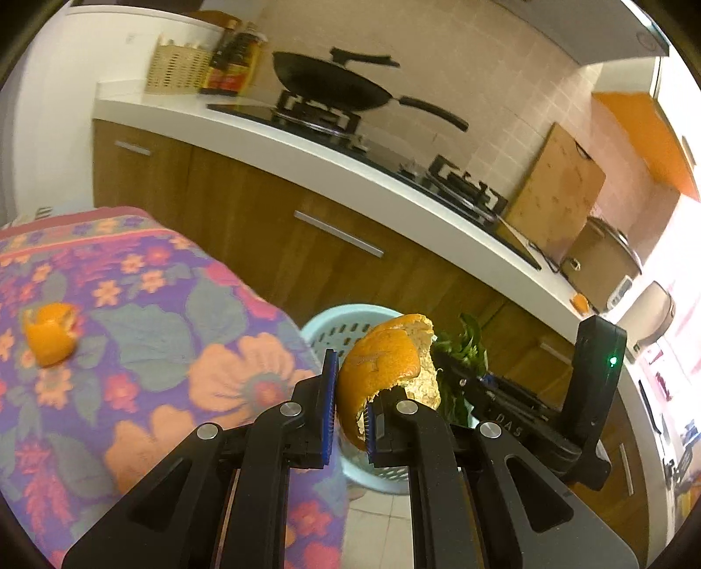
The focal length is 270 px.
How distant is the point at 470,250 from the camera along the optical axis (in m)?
0.355

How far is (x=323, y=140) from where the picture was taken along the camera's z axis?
403mm

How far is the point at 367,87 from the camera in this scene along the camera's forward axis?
17.48 inches

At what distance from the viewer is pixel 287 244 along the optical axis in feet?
1.410

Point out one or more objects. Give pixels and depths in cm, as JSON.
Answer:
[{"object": "tabletop", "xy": [132, 315], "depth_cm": 16.8}]

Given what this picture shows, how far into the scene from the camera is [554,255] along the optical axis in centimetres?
79.5

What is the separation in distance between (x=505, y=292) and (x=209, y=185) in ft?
1.711

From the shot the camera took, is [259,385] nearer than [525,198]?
Yes

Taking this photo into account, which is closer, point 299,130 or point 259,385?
point 259,385

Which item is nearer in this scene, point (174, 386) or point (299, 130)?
point (174, 386)

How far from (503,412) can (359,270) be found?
326mm

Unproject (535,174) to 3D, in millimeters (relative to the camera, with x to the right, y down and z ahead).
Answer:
(626, -390, 691)

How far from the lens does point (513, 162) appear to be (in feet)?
2.393

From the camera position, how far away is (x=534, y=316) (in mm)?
403

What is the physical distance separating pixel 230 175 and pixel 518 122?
895mm

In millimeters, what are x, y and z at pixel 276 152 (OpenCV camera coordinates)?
(-104, -194, 332)

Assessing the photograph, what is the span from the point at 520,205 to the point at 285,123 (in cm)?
76.9

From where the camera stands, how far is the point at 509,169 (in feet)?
2.449
